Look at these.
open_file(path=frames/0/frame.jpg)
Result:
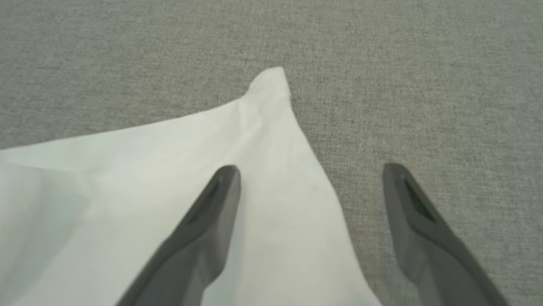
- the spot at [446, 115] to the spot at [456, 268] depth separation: 6.4 centimetres
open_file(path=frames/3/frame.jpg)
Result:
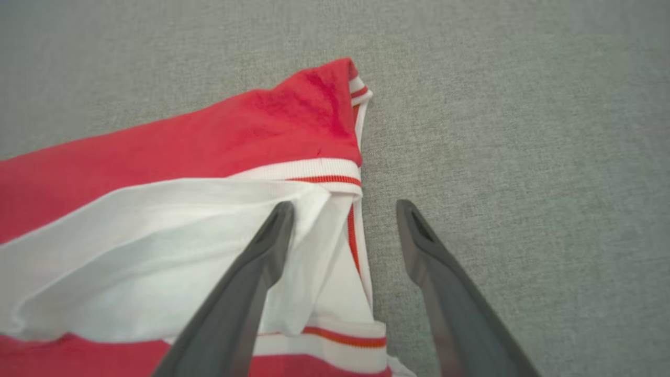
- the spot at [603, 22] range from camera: 15.9 centimetres
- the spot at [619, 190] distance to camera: 12.4 centimetres
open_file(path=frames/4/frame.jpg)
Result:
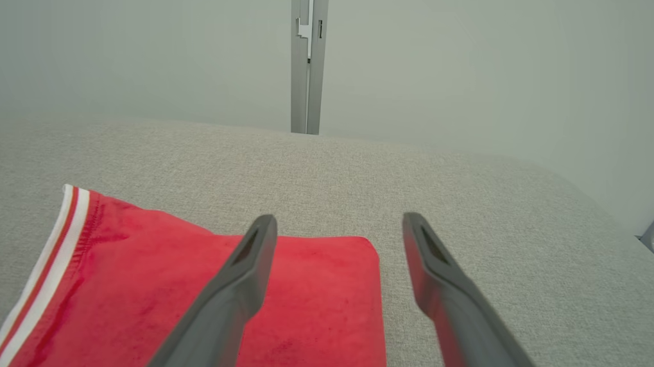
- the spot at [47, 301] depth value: 16.9 centimetres
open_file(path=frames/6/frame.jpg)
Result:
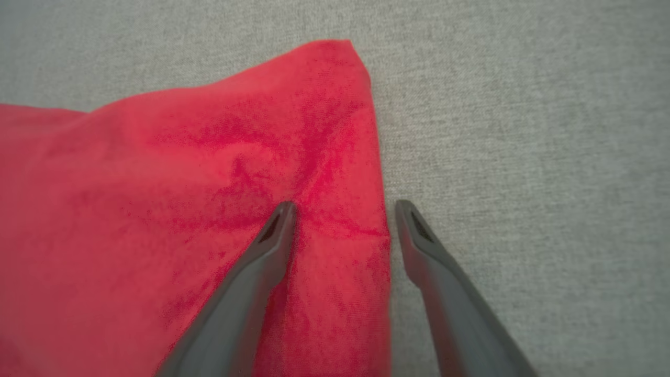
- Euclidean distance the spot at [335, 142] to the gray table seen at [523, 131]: 7.5 centimetres
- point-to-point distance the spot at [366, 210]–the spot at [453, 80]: 6.7 centimetres
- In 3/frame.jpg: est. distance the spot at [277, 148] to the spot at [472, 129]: 10.7 centimetres
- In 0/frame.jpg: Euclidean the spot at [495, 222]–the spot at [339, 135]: 6.1 centimetres
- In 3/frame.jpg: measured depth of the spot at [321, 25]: 17.6 centimetres
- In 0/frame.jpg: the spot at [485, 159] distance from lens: 12.6 centimetres
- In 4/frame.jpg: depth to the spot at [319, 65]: 71.3 centimetres
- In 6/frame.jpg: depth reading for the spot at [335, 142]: 10.8 centimetres
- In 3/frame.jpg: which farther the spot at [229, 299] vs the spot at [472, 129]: The spot at [472, 129]
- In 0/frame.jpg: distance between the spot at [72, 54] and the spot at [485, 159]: 17.3 centimetres
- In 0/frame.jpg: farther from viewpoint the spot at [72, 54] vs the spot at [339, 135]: The spot at [72, 54]
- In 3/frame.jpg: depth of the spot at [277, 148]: 13.7 centimetres
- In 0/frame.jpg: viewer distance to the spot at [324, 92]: 14.1 centimetres
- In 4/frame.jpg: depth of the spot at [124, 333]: 16.5 centimetres
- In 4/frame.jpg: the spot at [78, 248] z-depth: 19.6 centimetres
